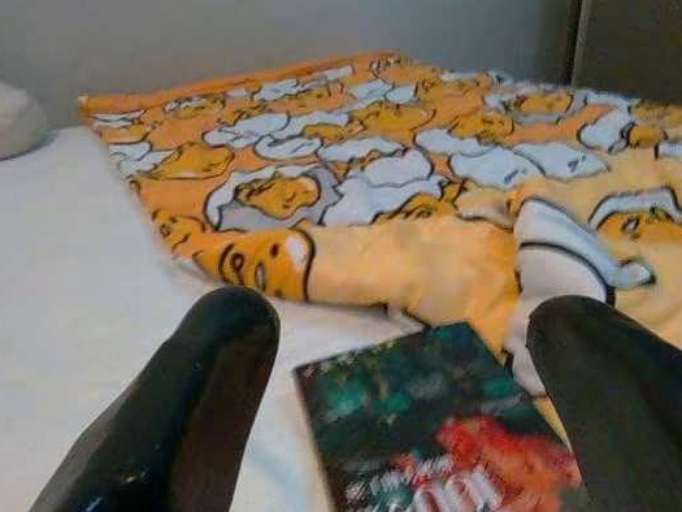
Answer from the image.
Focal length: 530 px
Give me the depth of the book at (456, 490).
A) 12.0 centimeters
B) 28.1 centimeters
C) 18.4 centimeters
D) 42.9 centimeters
B
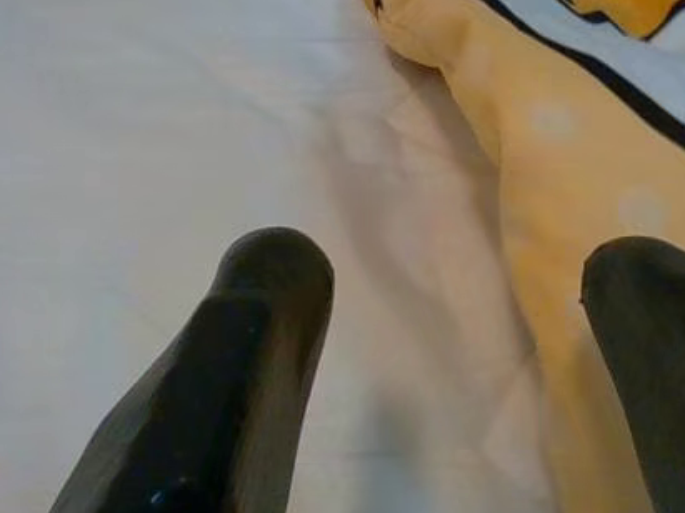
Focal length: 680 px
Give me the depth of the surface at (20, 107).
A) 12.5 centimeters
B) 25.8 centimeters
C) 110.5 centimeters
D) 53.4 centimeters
B
